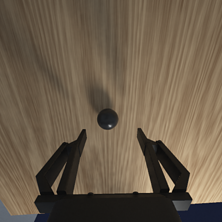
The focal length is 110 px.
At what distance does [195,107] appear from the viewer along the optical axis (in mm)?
220

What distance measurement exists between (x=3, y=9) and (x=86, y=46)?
118mm

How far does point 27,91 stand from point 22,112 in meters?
0.044

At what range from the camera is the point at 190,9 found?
15.8 centimetres

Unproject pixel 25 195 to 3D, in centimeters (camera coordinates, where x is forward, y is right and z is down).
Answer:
(29.6, -23.9, 23.6)

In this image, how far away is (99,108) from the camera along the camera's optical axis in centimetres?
20.9

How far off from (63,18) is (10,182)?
0.391 m

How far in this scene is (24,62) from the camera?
0.566 feet

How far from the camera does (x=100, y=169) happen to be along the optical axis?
0.893 feet

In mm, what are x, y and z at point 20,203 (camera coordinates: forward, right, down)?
(308, -263, 269)

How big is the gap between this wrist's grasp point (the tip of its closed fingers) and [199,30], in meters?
0.216

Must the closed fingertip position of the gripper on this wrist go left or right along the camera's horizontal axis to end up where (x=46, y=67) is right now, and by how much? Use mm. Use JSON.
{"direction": "left", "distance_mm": 109}

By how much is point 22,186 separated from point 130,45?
421mm

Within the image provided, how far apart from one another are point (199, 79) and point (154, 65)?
9.3 cm

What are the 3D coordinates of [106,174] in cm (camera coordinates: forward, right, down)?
(28.1, -1.3, 16.9)

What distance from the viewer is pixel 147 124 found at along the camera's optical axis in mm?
229

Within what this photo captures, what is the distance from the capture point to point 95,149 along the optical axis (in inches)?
9.75

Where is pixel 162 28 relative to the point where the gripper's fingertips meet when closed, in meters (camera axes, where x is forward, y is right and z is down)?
(-0.014, 0.078, -0.164)

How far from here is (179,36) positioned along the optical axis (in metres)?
0.170

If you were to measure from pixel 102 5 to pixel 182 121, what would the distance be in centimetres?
25.2

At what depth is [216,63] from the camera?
0.618 ft
